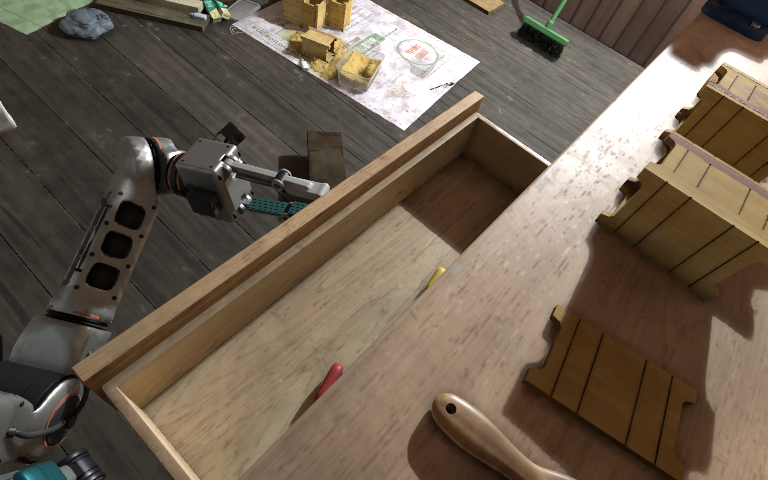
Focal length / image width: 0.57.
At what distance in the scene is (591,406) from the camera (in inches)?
14.70

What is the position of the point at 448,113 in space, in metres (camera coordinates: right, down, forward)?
(0.095, -0.186, 0.655)

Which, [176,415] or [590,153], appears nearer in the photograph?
[176,415]

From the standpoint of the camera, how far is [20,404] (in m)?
0.436

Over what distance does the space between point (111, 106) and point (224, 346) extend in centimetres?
152.1

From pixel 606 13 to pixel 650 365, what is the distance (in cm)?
270.4

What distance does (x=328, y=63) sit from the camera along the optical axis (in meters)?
2.015

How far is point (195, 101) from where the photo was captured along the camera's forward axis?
1.730 meters

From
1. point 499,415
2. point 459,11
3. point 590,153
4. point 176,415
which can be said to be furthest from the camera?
point 459,11

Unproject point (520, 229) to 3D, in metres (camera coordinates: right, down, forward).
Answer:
(0.147, -0.011, 0.481)

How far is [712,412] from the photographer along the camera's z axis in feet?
1.313

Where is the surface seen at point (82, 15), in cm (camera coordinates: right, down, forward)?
(-121.0, -90.1, 178.6)

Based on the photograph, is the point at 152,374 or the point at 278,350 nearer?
the point at 152,374

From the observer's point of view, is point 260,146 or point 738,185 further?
point 260,146

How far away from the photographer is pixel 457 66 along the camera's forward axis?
2.193m

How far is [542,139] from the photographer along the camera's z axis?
1.994 meters

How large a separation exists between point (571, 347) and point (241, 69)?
6.111 ft

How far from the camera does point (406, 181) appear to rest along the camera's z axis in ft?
2.105

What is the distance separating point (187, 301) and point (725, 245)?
519 millimetres

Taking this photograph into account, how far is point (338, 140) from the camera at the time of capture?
1613 millimetres

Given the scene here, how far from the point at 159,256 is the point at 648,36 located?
2648 mm

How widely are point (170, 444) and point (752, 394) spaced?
564 millimetres

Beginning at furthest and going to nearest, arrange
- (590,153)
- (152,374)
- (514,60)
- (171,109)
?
(514,60), (171,109), (590,153), (152,374)
